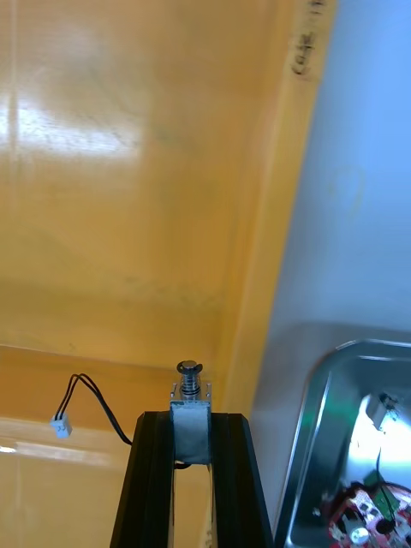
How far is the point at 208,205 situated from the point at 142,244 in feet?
0.172

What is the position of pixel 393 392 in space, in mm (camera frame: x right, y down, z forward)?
(151, 98, 257)

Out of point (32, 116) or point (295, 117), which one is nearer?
point (295, 117)

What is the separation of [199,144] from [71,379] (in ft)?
0.604

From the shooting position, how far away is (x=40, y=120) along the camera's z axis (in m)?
0.212

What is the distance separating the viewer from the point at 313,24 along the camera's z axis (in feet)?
0.458

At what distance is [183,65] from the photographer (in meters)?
0.201

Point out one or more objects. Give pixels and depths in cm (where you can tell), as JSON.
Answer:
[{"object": "thin black cable", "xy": [104, 407]}, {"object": "white plug", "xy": [59, 425], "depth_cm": 19.7}]

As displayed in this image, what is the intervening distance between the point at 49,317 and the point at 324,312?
20.2cm

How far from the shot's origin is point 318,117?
208mm

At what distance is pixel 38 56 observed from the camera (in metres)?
0.202

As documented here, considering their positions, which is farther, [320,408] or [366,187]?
[320,408]

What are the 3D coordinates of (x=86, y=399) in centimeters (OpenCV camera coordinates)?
(-7.3, 8.9, 22.2)

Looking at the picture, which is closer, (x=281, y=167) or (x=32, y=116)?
(x=281, y=167)

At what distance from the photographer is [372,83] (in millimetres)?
201

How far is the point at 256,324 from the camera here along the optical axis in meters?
0.174

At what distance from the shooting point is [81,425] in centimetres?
20.0

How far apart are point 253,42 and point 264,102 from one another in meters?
0.034
